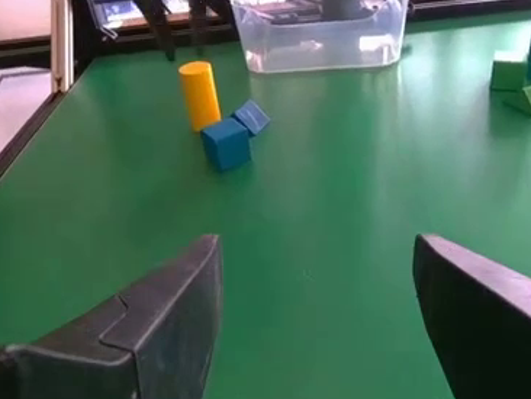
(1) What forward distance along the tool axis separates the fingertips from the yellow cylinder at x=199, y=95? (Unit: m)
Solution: 0.339 metres
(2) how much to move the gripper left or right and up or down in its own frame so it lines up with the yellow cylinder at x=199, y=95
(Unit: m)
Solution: left: 0.086 metres, down: 0.030 metres
